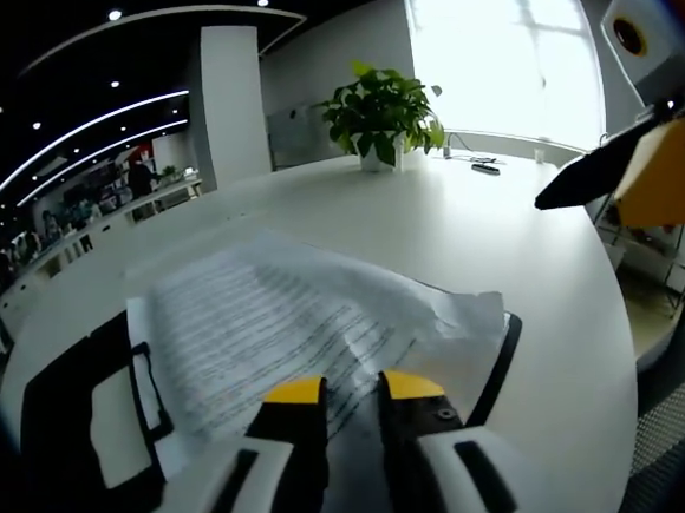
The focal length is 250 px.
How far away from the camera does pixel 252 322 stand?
16.6 centimetres

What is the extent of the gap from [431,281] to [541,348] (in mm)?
109

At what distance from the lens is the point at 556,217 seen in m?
0.307

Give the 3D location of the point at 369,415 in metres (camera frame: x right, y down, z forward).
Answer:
(0.011, 0.072, 0.096)

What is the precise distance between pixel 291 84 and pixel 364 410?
3.792 metres

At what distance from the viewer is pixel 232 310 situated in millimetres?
180

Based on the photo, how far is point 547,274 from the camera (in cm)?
18.2

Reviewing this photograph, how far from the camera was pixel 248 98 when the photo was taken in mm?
2267

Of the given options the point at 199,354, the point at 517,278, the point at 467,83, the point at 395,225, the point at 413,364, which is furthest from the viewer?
the point at 467,83

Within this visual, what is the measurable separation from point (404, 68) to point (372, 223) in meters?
2.408

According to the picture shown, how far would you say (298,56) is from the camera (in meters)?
2.582

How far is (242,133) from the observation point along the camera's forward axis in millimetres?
2387

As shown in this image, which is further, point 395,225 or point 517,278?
point 395,225

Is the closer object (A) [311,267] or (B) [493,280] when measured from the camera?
(B) [493,280]

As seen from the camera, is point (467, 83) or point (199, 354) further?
point (467, 83)

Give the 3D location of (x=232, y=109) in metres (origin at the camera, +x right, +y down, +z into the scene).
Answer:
(-1.221, -1.619, 2.184)

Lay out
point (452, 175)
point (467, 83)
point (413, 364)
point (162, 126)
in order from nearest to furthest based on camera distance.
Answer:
point (413, 364) < point (452, 175) < point (467, 83) < point (162, 126)

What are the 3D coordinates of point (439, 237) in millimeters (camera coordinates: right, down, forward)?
(114, -23, 276)

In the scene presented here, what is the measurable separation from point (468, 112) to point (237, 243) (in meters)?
2.214

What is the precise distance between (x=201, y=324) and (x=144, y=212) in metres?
4.262

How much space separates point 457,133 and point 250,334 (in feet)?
7.536

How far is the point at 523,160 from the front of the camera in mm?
1087

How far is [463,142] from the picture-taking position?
183.6 centimetres
